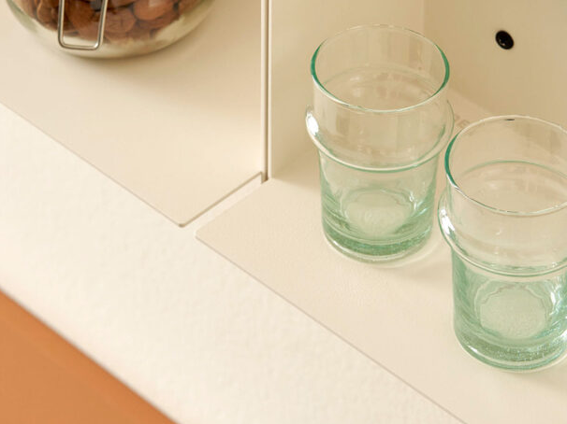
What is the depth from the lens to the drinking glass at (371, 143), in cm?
147.3
